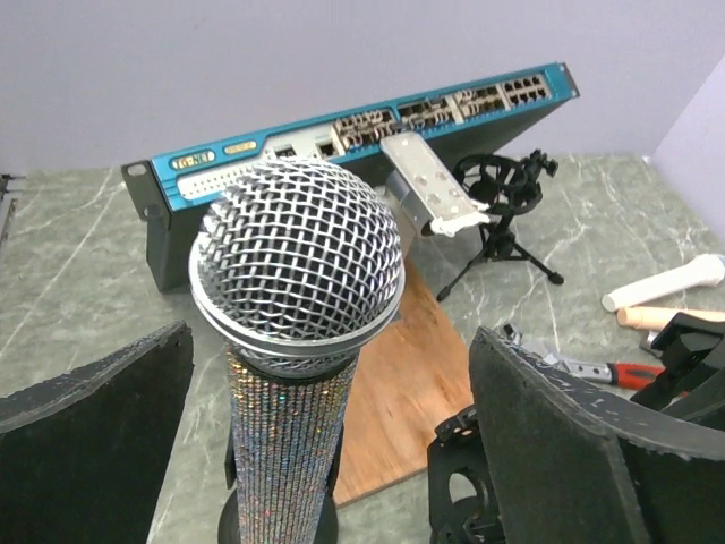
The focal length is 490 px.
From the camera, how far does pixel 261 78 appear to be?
0.699 metres

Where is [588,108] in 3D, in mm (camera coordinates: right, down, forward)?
(406, -294, 885)

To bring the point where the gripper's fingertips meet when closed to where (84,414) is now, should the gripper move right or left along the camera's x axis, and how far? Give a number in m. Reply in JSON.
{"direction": "left", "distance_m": 0.040}

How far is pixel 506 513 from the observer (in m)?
0.113

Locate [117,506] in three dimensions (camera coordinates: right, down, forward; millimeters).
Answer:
(-51, 48, 99)

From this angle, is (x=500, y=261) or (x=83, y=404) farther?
(x=500, y=261)

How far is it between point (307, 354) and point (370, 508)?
41.7 centimetres

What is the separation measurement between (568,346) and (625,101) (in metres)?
0.517

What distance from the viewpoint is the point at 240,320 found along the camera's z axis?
116 millimetres

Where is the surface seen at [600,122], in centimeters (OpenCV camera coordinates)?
(44.4, -27.7, 91.7)

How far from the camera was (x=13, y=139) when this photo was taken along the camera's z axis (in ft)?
2.215

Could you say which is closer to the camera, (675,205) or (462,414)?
(462,414)

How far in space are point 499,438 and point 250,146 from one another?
1.008 feet

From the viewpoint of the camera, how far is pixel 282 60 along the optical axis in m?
0.687

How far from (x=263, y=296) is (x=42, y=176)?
0.753 m

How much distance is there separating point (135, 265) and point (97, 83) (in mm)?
256

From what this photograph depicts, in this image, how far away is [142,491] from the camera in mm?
110

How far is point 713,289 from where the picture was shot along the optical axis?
0.769 metres

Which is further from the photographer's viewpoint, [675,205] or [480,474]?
[675,205]

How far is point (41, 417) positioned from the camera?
2.98 inches

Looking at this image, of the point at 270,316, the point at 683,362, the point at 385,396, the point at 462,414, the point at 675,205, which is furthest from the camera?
the point at 675,205

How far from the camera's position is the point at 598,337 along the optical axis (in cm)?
67.0

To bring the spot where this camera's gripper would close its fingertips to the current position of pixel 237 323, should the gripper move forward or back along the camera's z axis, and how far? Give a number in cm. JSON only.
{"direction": "back", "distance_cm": 3.3}

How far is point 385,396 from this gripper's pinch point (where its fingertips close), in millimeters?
416

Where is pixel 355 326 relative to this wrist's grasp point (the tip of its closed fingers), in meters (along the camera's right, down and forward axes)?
(0.008, -0.005, -0.027)

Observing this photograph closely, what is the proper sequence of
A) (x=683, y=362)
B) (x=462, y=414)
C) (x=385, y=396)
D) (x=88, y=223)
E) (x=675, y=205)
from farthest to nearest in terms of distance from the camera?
(x=675, y=205) > (x=88, y=223) > (x=385, y=396) > (x=683, y=362) > (x=462, y=414)

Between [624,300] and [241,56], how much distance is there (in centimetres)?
63.4
